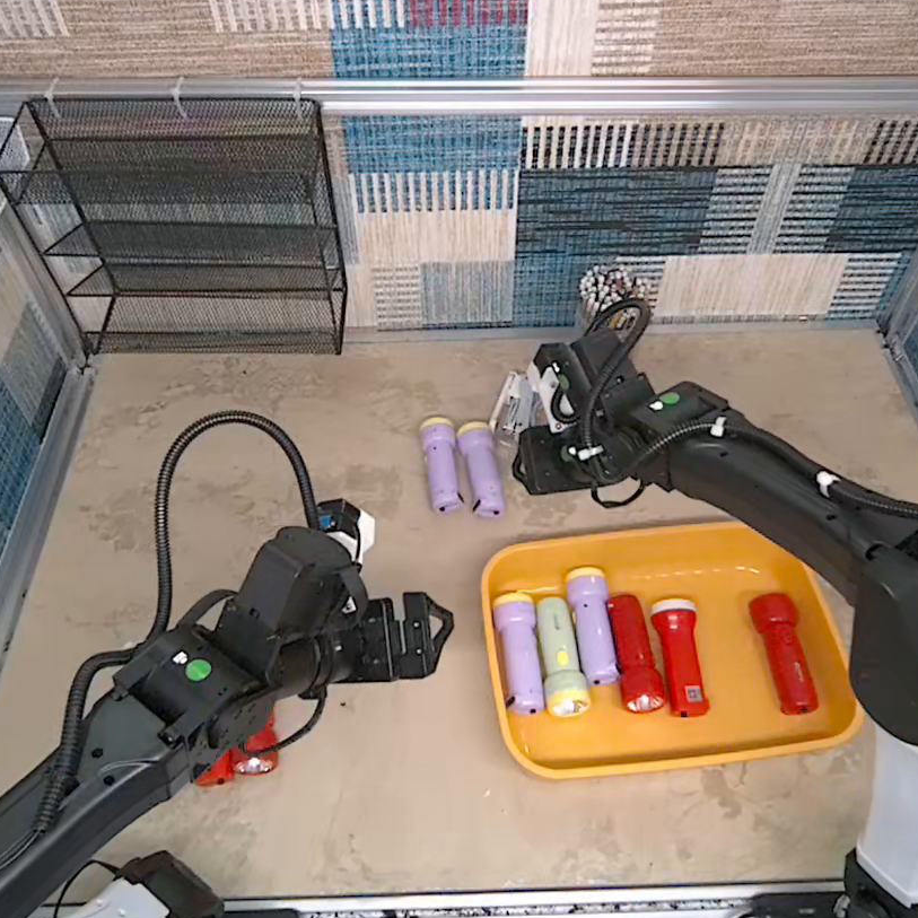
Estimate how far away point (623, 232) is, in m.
1.143
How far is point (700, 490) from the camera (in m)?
0.646
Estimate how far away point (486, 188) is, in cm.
108.6
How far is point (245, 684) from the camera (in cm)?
54.7
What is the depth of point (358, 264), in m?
1.166
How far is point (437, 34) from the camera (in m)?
0.923
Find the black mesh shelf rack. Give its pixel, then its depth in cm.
(165, 218), 111.0 cm
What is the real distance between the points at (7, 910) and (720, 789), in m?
0.639
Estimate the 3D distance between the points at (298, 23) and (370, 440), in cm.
49.6
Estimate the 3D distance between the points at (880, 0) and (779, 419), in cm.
49.6
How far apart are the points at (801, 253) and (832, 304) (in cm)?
11.0
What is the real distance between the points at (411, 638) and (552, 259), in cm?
65.7
